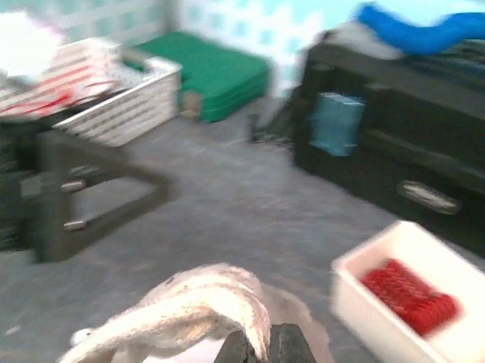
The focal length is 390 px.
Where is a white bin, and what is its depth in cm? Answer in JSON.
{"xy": [418, 358], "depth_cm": 31.6}
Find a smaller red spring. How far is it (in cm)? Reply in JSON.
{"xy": [426, 315], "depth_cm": 36.1}
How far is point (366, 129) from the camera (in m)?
0.454
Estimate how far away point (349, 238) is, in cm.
47.8
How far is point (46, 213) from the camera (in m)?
0.195
